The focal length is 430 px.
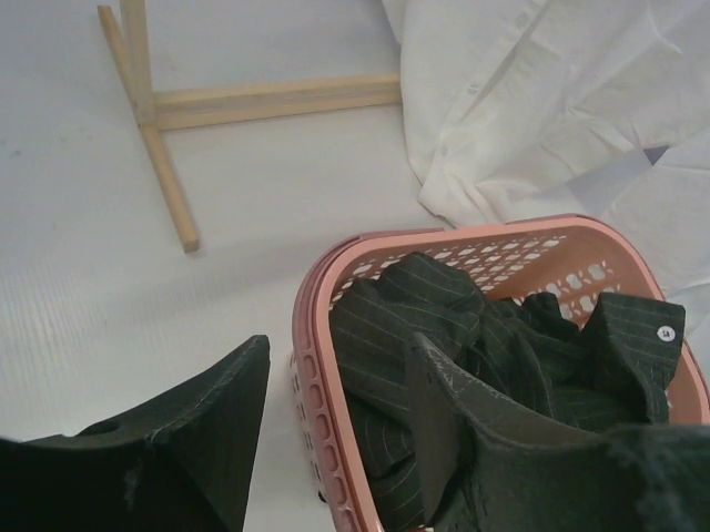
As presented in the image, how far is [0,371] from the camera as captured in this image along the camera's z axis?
31.1 centimetres

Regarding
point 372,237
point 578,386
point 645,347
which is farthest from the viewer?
point 578,386

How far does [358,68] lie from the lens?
561 millimetres

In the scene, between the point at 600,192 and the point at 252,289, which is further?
the point at 600,192

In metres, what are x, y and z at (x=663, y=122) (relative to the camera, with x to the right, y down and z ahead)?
(0.279, -0.135, 0.392)

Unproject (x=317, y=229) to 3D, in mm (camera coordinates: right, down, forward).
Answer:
(-44, -41, 451)

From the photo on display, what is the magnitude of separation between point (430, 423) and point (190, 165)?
40.2 cm

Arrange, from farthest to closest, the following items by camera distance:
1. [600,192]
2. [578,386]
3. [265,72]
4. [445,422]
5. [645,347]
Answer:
[600,192] > [265,72] > [578,386] > [645,347] > [445,422]

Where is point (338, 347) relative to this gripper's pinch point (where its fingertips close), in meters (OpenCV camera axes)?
(-0.006, 0.025, 0.127)

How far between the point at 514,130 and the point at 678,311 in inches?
10.42

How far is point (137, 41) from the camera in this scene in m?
0.321

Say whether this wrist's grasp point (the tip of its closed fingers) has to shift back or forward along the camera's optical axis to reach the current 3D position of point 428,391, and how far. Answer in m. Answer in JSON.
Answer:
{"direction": "back", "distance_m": 0.051}

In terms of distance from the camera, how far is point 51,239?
35.5cm

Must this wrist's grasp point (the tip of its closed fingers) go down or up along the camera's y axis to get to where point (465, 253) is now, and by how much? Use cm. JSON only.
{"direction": "up", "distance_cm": 3.7}

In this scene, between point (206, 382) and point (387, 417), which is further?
point (387, 417)

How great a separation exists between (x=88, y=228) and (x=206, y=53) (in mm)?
246

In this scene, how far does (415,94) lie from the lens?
0.509 m

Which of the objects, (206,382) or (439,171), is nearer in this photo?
(206,382)

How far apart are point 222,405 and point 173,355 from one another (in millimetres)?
298

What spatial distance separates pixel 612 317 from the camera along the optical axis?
0.330 metres

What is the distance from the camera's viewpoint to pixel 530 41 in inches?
18.20

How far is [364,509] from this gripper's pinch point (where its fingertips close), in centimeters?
10.2

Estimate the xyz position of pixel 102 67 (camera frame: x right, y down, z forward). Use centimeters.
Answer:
(-26.0, -20.4, 42.9)

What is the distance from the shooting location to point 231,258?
1.330ft

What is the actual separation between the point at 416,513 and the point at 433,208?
0.333 m

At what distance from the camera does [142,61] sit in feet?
1.111

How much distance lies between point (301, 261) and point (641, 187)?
0.326m
